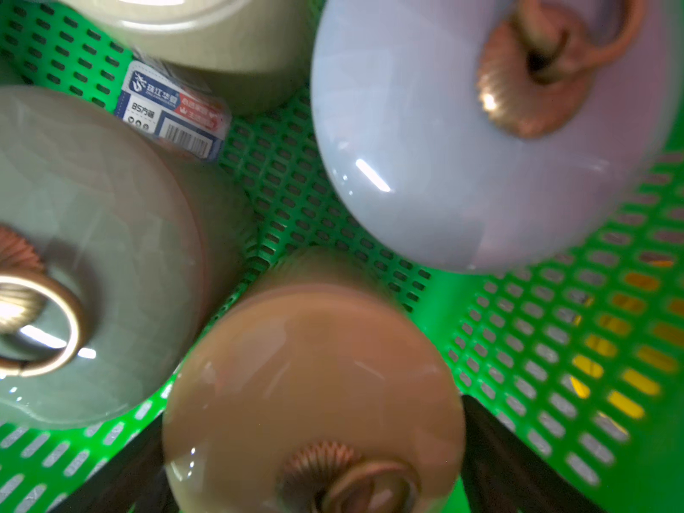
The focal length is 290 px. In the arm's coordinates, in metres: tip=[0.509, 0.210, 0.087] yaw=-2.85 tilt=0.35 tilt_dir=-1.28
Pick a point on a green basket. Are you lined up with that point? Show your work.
Green basket: at (580, 334)
Going straight down, the gripper lands at: (321, 415)
Offset right in the picture ≈ 0.088 m
Offset up in the picture ≈ 0.025 m
Picture right, in the arm's axes = (cos(yaw), sin(yaw)) = (cos(-2.85), sin(-2.85)) = (-0.958, -0.287)
Picture up, in the arm's axes = (-sin(yaw), cos(yaw)) = (0.287, -0.958)
Move = offset right · picture right + offset up · picture up = 0.088 · (-0.958, -0.287) + 0.025 · (0.287, -0.958) = (-0.077, -0.049) m
Goal = tip + move = (0.509, 0.210) + (-0.077, -0.049) = (0.432, 0.161) m
Length of the move = √((-0.077)² + (-0.049)²) = 0.091 m
Lined up (within 0.02 m)? 0.091 ≥ 0.02, so no
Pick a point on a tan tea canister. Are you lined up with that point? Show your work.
Tan tea canister: at (313, 377)
Going straight down, the gripper lands at: (321, 415)
Offset right in the picture ≈ -0.002 m
Offset up in the picture ≈ 0.028 m
Picture right, in the arm's axes = (cos(yaw), sin(yaw)) = (cos(-2.85), sin(-2.85)) = (-0.958, -0.287)
Picture up, in the arm's axes = (-sin(yaw), cos(yaw)) = (0.287, -0.958)
Move = offset right · picture right + offset up · picture up = -0.002 · (-0.958, -0.287) + 0.028 · (0.287, -0.958) = (0.010, -0.026) m
Goal = tip + move = (0.509, 0.210) + (0.010, -0.026) = (0.519, 0.184) m
Length of the move = √(0.010² + (-0.026)²) = 0.028 m
Lined up (within 0.02 m)? 0.028 ≥ 0.02, so no
